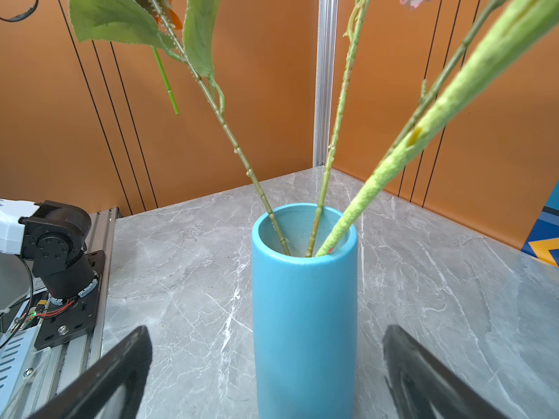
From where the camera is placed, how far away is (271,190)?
733 millimetres

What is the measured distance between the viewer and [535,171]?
0.460 m

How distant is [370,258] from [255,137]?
20.71 inches

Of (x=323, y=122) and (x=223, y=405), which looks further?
(x=323, y=122)

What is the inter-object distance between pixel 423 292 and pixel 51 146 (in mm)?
851

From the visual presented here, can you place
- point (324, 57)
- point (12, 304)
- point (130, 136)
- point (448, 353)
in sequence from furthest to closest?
point (324, 57)
point (130, 136)
point (12, 304)
point (448, 353)

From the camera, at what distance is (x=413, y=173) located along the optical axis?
66.2 cm

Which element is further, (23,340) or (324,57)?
(324,57)

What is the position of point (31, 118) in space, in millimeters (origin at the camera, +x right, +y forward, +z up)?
(-577, 507, 198)

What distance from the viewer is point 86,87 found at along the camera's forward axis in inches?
20.91

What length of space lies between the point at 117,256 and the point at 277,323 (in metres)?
0.472

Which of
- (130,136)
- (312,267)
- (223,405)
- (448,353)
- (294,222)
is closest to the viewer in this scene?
(312,267)

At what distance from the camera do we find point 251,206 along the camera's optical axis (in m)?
0.648

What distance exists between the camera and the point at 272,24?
0.684 meters

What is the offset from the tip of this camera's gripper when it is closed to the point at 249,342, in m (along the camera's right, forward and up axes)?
(-0.036, 0.230, -0.122)

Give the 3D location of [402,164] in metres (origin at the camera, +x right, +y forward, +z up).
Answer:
(0.044, 0.087, 0.015)

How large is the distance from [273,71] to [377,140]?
15.02 inches

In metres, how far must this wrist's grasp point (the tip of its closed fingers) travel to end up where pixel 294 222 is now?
0.106

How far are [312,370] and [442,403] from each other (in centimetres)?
11.3

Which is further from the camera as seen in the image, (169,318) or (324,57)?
(324,57)

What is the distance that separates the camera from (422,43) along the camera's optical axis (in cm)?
55.5

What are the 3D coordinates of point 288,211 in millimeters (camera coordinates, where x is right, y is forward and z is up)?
(6, 188, -1)

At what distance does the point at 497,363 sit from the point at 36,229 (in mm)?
620

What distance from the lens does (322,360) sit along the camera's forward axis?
16.2cm

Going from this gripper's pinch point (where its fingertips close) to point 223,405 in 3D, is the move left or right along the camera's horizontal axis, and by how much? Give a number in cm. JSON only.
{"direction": "left", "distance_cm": 5.7}

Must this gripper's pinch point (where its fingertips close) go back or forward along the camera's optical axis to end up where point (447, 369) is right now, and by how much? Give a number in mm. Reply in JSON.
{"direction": "back", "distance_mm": 24}

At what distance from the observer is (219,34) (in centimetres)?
62.4
